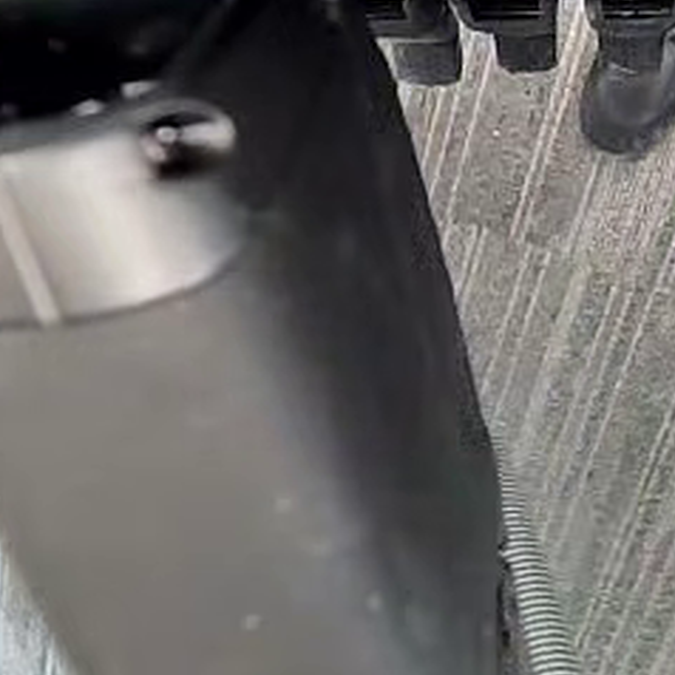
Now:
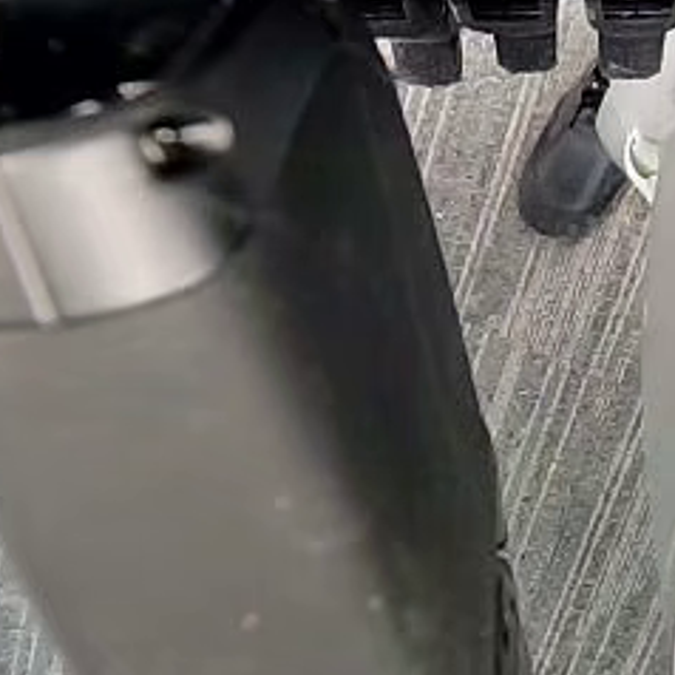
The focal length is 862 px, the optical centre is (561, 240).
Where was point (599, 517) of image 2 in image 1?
[666, 435]
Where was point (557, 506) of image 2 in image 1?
[624, 424]
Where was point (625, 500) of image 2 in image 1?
out of view
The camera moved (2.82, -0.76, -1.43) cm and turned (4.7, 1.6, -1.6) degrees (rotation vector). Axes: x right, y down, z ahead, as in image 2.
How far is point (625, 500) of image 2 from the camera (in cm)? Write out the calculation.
Same point in image 1: out of view, so can't triangulate
Depth: about 69.1 cm
